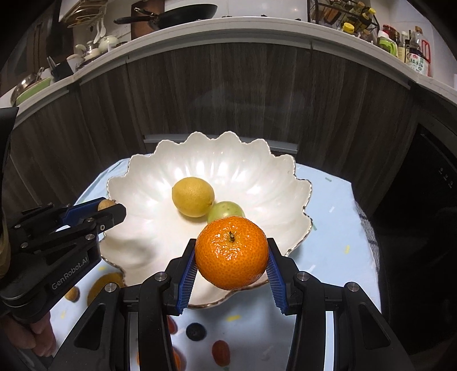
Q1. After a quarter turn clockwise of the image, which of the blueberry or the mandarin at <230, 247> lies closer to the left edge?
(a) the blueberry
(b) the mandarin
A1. a

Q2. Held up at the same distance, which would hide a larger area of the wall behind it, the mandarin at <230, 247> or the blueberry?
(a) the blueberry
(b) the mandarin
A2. b

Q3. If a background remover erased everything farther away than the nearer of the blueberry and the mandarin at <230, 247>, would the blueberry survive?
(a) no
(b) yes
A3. a

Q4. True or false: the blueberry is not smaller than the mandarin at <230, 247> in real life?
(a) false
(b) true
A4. a

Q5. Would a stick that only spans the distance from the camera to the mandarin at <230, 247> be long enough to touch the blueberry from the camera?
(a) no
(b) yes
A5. a

